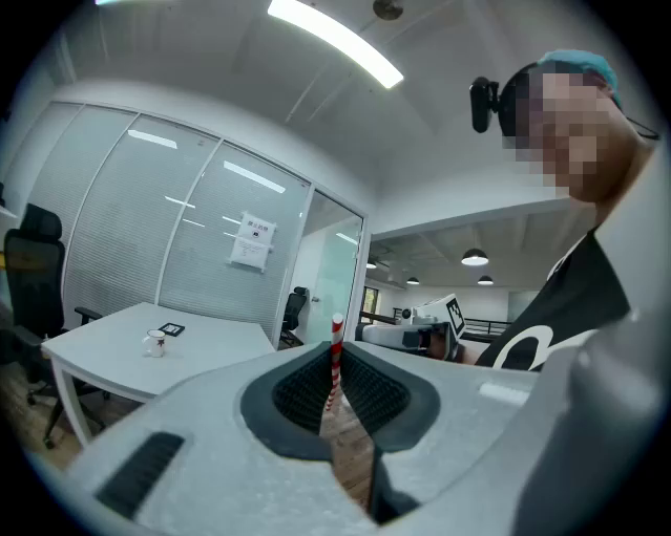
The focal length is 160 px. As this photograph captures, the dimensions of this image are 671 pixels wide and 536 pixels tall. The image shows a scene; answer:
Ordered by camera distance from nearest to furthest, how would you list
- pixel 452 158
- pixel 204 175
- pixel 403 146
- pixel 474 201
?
pixel 204 175 → pixel 474 201 → pixel 452 158 → pixel 403 146

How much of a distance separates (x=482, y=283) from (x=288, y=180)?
6.15 meters

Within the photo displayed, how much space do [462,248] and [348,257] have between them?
361.4 cm

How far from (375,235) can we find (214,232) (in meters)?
2.04

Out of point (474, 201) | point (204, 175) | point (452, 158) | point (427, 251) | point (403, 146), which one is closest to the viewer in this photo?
point (204, 175)

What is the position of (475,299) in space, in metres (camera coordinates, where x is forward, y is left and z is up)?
(4.272, -4.708, -1.076)

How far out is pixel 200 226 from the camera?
3.553 ft

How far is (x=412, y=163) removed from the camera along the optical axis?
78.45 inches

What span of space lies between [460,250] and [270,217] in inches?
186.81

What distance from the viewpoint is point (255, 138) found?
4.289ft

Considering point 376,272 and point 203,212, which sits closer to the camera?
point 203,212

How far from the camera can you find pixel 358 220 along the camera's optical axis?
2333 millimetres

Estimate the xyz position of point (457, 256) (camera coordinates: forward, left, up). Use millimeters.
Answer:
(4025, -3622, 338)

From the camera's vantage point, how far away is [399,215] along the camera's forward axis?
2.02m

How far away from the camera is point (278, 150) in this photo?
147.4 cm

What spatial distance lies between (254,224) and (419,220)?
1836 mm

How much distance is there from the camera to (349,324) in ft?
6.63

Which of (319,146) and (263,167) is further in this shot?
(319,146)

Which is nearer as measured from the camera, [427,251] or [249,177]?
[249,177]

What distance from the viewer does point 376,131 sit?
1.90 meters

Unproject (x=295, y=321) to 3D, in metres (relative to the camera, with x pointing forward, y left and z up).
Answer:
(2.873, 0.757, -1.020)

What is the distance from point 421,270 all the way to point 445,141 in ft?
13.98

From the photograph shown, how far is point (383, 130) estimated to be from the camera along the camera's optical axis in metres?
1.85
